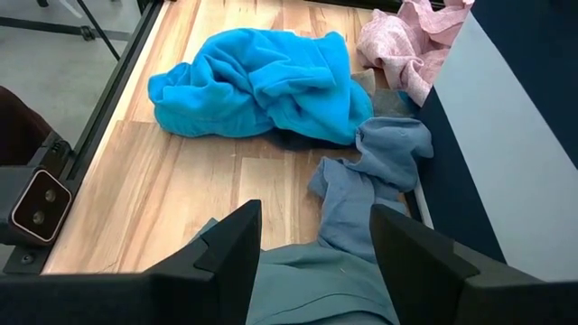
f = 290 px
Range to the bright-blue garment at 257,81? 26.3cm
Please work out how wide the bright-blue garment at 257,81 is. 10.7cm
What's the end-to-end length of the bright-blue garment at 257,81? 20.1cm
